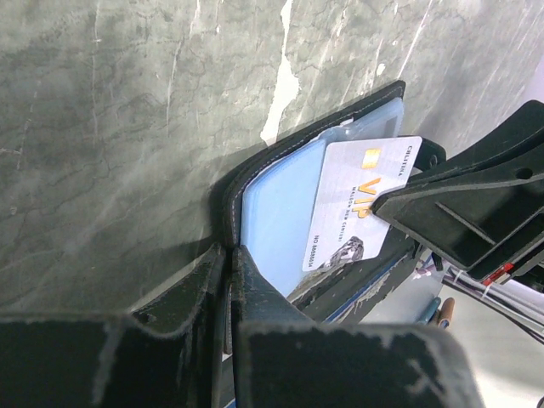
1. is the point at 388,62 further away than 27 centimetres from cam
no
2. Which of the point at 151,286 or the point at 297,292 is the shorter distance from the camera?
point at 151,286
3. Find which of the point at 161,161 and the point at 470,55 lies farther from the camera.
point at 470,55
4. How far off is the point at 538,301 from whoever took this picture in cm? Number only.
71.5
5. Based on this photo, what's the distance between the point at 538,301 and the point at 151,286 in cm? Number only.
80.7
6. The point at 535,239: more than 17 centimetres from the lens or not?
yes
